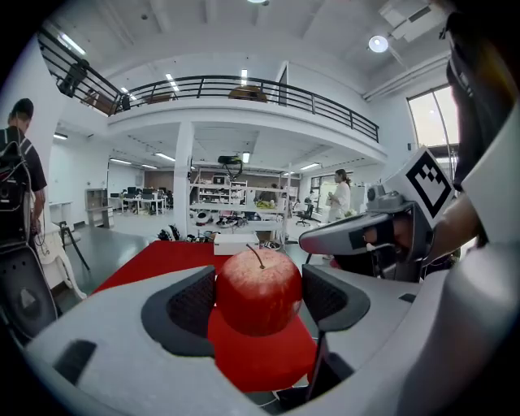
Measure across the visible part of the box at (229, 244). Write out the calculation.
Real size ≈ 24.2 cm
Edges: (213, 245), (259, 243)
Apparent size = √((259 − 213)² + (245 − 243)²) = 46 px
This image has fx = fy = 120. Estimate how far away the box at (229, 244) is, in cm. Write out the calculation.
Depth = focal length × real size / apparent size = 120 × 24.2 / 46 = 63.1 cm
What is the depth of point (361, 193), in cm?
337.2
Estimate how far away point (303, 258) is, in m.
2.03
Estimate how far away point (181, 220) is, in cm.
209.1
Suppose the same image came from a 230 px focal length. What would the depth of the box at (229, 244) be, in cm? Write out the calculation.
Depth = focal length × real size / apparent size = 230 × 24.2 / 46 = 121.0 cm
